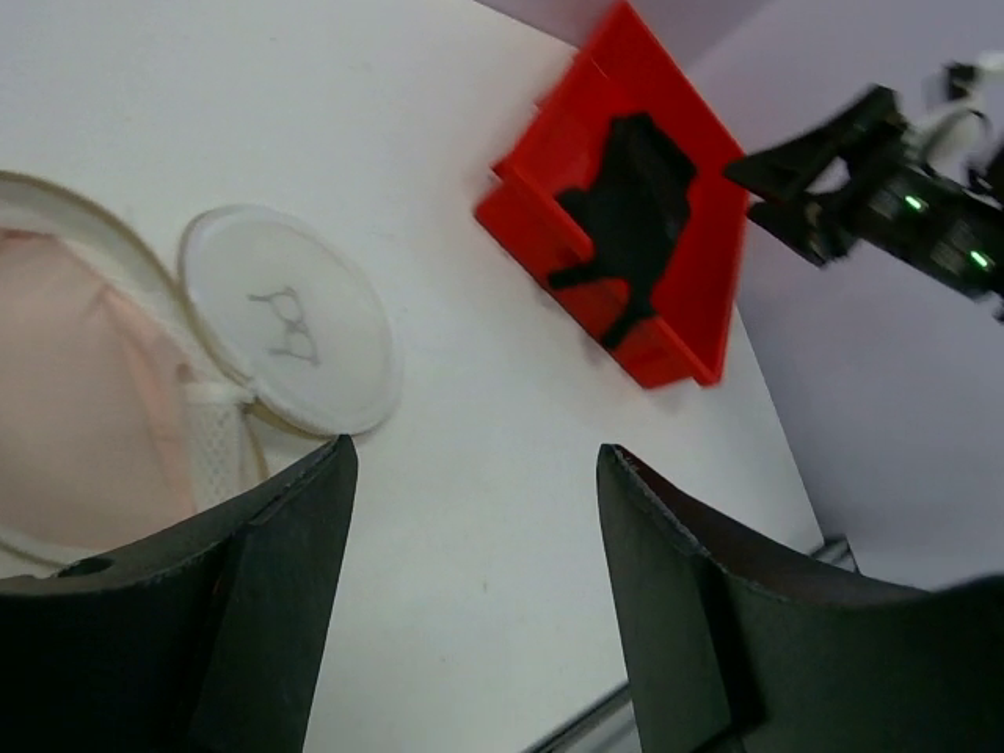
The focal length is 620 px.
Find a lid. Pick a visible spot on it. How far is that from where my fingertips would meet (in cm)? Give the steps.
Where the fingertips would meet: at (475, 453), depth ≈ 14.9 cm
Lid: at (291, 314), depth ≈ 39.6 cm
Forward = object depth − fingertip depth = 39.6 − 14.9 = 24.7 cm
Right of the fingertips ≈ -12.9 cm
Down from the fingertips ≈ -6.0 cm
Distance = √(forward² + right² + down²) = √(24.7² + (-12.9)² + (-6.0)²) = 28.5 cm
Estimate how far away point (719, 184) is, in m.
0.855
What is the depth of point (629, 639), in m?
0.116
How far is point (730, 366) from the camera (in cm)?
77.3
